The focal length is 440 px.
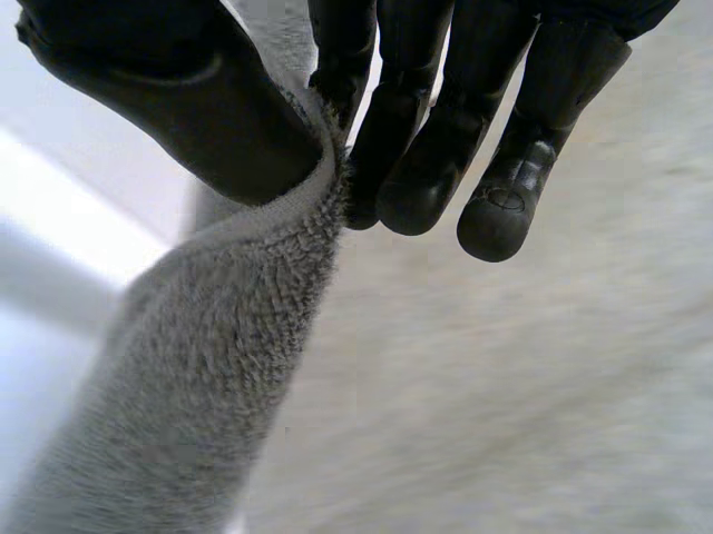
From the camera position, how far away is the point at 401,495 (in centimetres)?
53.5

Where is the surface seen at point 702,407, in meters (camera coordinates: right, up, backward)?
(0.380, -0.157, -0.472)

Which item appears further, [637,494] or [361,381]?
[361,381]

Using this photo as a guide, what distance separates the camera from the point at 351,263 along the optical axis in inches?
29.23

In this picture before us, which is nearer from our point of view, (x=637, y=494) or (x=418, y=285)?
(x=637, y=494)

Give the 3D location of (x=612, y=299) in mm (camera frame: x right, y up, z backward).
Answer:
(332, -47, -557)

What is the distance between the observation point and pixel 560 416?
0.514 m

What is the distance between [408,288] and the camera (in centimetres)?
67.7

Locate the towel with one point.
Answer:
[191,391]

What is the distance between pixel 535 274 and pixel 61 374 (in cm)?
62.1

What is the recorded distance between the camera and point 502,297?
61.4cm

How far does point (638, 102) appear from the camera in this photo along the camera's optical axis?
27.02 inches

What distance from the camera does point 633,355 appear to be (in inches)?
20.44

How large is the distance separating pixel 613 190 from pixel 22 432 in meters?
0.787

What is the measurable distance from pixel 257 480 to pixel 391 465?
196mm

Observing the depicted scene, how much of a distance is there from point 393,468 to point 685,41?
0.809 metres

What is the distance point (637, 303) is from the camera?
1.786 feet
